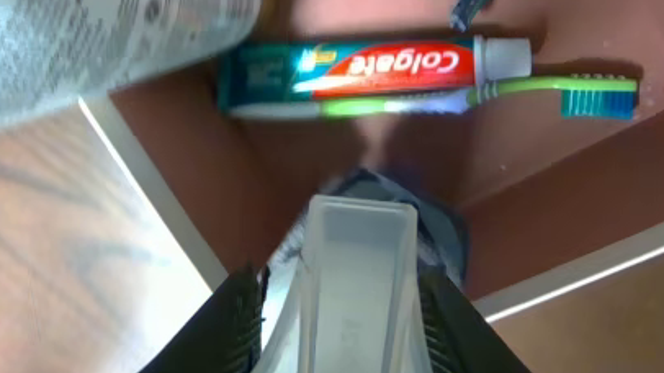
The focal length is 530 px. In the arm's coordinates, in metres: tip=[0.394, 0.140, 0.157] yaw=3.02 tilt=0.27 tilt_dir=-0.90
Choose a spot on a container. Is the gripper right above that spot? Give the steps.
Container: at (583, 195)
Spot straight below the gripper: (335, 308)
Gap right in the image ≈ 0.075 m
Gap up in the image ≈ -0.025 m (as if seen from straight overhead; perspective puts the point's pixel above the landing spot)
Image right, in the arm's axes = (cos(yaw), sin(yaw)) = (cos(3.02), sin(3.02)) = (-0.993, 0.121)
Image up, in the arm's axes = (-sin(yaw), cos(yaw)) = (-0.121, -0.993)
Move = gap right * image right + gap up * image up = 0.075 * (-0.993, 0.121) + (-0.025) * (-0.121, -0.993) = (-0.071, 0.034) m
Goal = tip + move = (0.394, 0.140) + (-0.071, 0.034) = (0.323, 0.174) m
Distance to move = sqrt((-0.071)^2 + 0.034^2) = 0.079 m
Lined up (within 0.02 m)? 0.079 >= 0.02, so no
